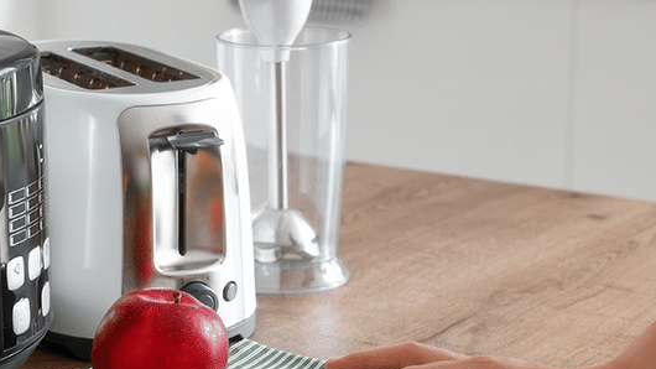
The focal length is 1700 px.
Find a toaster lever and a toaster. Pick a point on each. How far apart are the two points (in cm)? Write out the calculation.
Toaster lever: at (193, 140), depth ≈ 110.6 cm
Toaster: at (144, 185), depth ≈ 110.0 cm
Gap across the image ≈ 4.3 cm
Depth gap = 110.6 - 110.0 = 0.6 cm
Total distance = sqrt(gap across the image^2 + depth gap^2) = sqrt(4.3^2 + 0.6^2) = 4.3 cm
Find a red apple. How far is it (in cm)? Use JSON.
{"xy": [159, 355], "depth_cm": 96.7}
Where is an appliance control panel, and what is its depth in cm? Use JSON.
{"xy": [21, 229], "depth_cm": 97.3}
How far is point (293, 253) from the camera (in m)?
1.33
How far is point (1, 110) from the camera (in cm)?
93.4
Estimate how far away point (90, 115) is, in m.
1.10
